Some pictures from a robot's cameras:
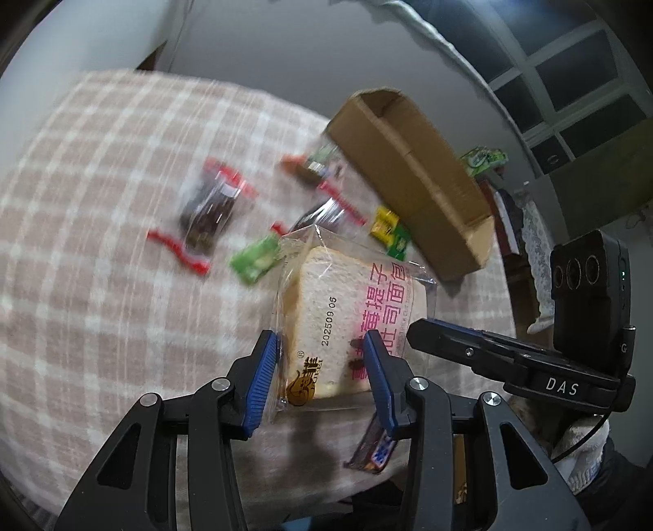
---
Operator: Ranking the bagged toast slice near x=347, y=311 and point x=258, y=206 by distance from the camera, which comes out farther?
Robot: Point x=258, y=206
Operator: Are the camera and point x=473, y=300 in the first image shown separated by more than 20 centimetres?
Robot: Yes
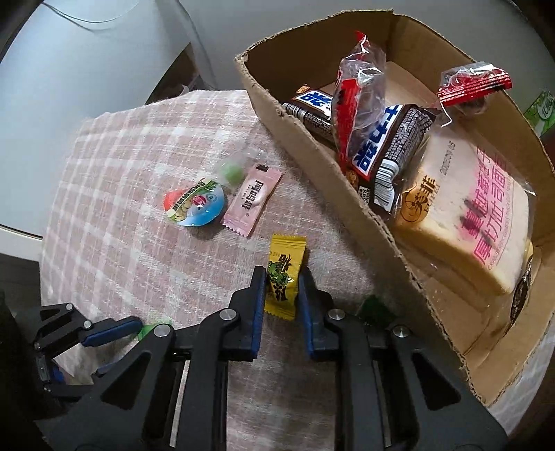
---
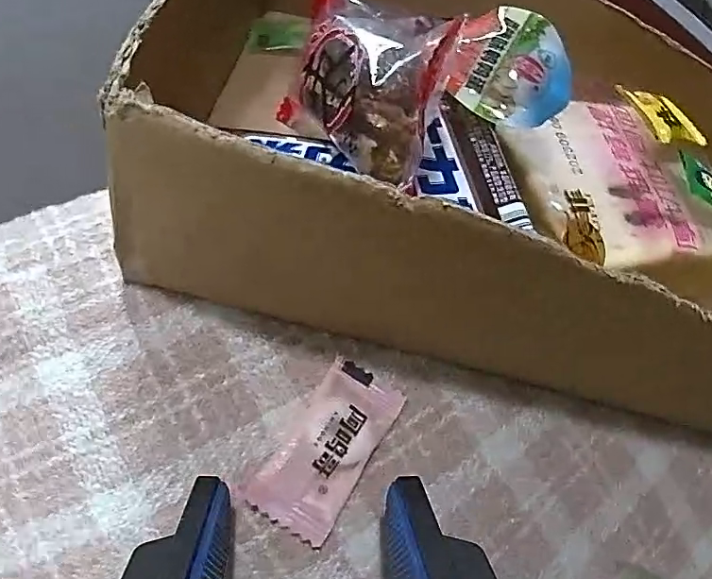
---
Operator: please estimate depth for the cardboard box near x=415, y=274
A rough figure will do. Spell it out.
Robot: Thirteen centimetres
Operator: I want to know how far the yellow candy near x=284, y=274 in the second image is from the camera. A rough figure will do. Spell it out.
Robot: Ten centimetres
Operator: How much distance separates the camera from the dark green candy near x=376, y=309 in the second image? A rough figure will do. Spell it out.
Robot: Ten centimetres
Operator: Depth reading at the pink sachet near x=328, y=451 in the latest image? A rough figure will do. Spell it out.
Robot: Fourteen centimetres
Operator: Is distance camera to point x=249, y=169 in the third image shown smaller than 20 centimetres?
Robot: Yes
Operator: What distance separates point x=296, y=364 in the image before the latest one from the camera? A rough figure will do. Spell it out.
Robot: Nine centimetres
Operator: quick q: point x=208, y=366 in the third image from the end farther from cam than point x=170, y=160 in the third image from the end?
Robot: No
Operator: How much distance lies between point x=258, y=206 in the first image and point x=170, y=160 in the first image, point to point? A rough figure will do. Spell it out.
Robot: Nine centimetres
